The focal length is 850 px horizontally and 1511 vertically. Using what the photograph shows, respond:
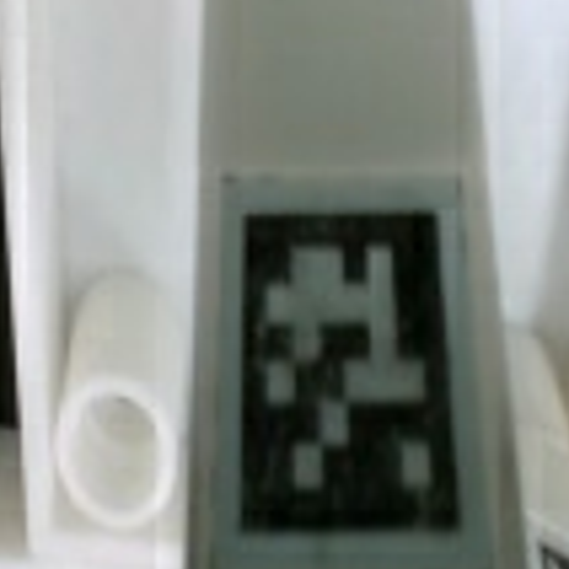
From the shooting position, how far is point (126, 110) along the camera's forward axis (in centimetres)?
22.8

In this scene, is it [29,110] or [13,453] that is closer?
[29,110]

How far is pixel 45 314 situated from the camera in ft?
0.736

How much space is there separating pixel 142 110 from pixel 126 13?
0.016 meters

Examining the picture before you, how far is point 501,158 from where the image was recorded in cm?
23.0

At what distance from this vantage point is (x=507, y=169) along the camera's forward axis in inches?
9.13

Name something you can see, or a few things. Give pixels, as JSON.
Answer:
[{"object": "black-and-white square tag", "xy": [340, 335]}]

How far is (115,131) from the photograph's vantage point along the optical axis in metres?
0.230

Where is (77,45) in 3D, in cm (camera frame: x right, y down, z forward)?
(-5.4, -3.5, 22.2)

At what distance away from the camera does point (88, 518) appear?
24.3 centimetres

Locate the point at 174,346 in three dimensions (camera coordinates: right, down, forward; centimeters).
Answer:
(-3.2, 1.0, 24.3)

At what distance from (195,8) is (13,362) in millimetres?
91

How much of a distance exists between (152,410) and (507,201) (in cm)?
10.3

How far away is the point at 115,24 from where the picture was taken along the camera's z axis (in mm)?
220

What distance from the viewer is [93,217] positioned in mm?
240

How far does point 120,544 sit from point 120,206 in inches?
2.20

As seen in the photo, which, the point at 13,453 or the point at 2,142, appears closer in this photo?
the point at 2,142
